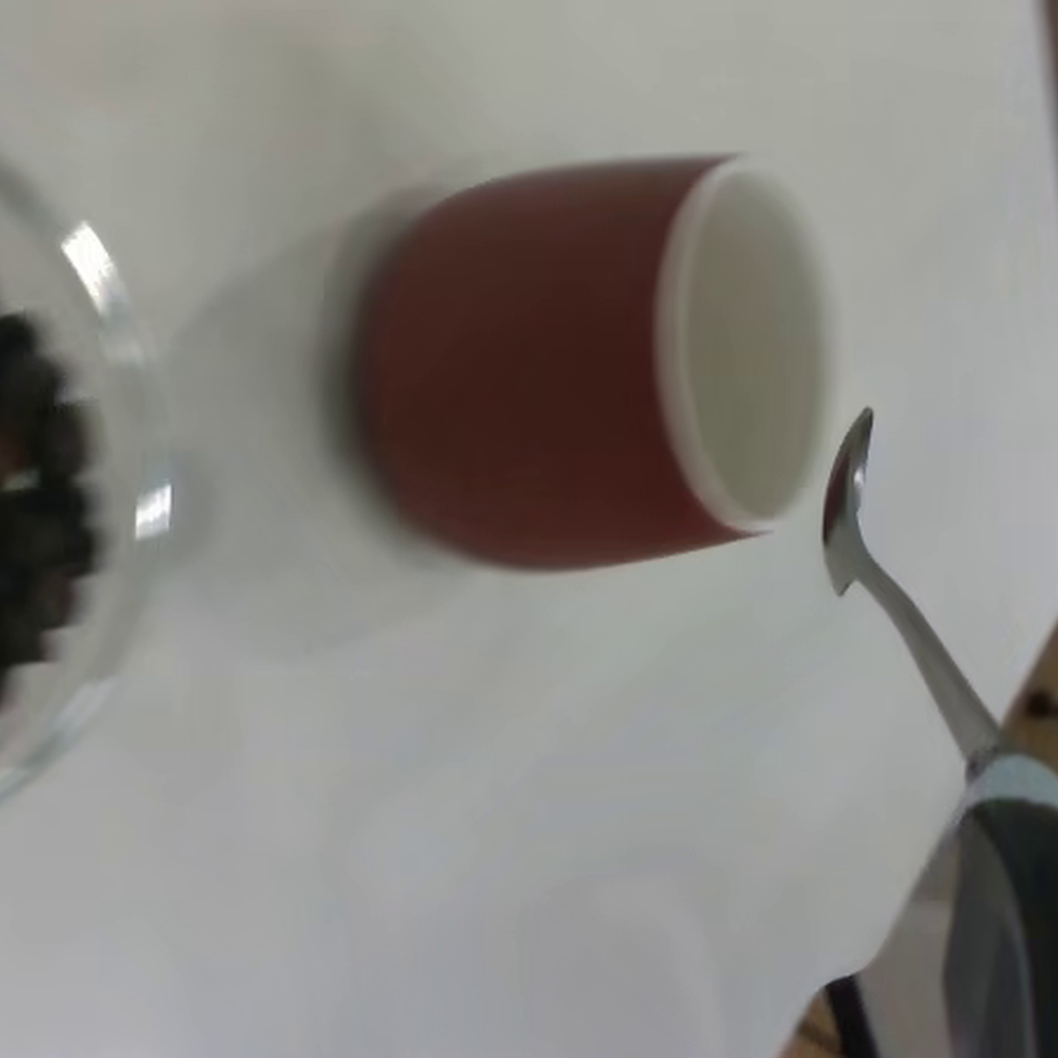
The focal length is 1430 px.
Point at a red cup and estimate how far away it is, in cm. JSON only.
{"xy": [592, 357], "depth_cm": 29.2}
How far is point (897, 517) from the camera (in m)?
0.608
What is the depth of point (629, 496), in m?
0.303
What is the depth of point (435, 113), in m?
0.364
